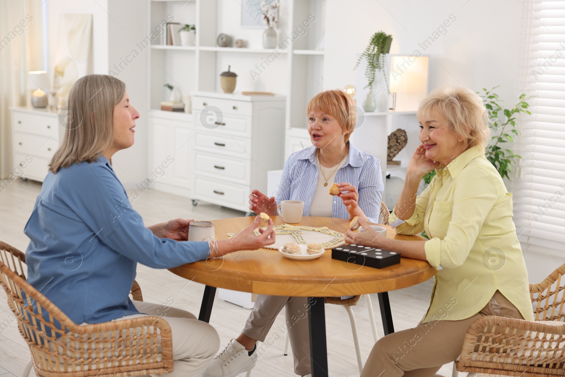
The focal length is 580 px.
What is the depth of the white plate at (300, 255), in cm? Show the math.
Edges: (278, 251), (324, 251)
True size ≈ 13.8 cm
Apparent size = 324 − 278 = 46 px
Depth = focal length × true size / apparent size = 580 × 13.8 / 46 = 174.0 cm
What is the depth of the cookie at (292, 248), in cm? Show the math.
Edges: (282, 247), (301, 248)
True size ≈ 5.7 cm
Apparent size = √((301 − 282)² + (248 − 247)²) = 19 px
Depth = focal length × true size / apparent size = 580 × 5.7 / 19 = 174.0 cm
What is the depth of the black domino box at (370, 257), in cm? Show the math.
Edges: (331, 249), (399, 262)
True size ≈ 20.6 cm
Apparent size = √((399 − 331)² + (262 − 249)²) = 69 px
Depth = focal length × true size / apparent size = 580 × 20.6 / 69 = 173.2 cm
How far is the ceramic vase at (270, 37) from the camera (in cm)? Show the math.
Edges: (269, 26), (269, 48)
True size ≈ 21.4 cm
Apparent size = 48 − 26 = 22 px
Depth = focal length × true size / apparent size = 580 × 21.4 / 22 = 564.2 cm
